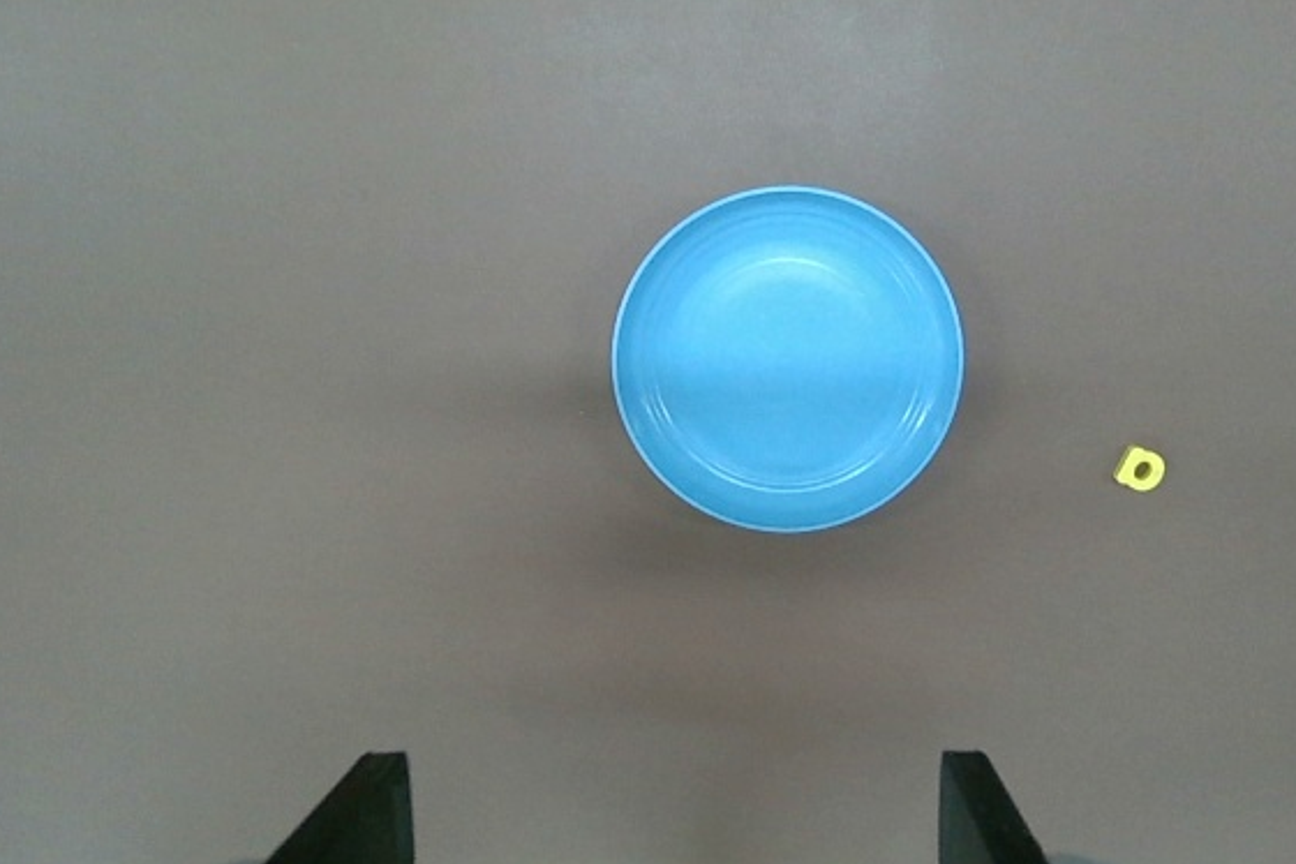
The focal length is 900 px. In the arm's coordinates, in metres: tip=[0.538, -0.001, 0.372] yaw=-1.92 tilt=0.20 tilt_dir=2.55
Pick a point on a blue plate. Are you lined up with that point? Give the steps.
Blue plate: at (786, 329)
Spot straight below the gripper: (746, 360)
Gap right in the image ~ 0.024 m
Gap up in the image ~ 0.017 m
Image right, in the arm's axes = (cos(yaw), sin(yaw)) = (cos(-1.92), sin(-1.92)) = (-0.342, -0.940)
Image up, in the arm's axes = (-sin(yaw), cos(yaw)) = (0.940, -0.342)
Move = gap right * image right + gap up * image up = 0.024 * (-0.342, -0.940) + 0.017 * (0.940, -0.342) = (0.008, -0.028) m
Goal = tip + move = (0.538, -0.001) + (0.008, -0.028) = (0.546, -0.029) m
Distance to move = sqrt(0.008**2 + (-0.028)**2) = 0.029 m
Lined up (within 0.02 m)? 0.029 >= 0.02, so no
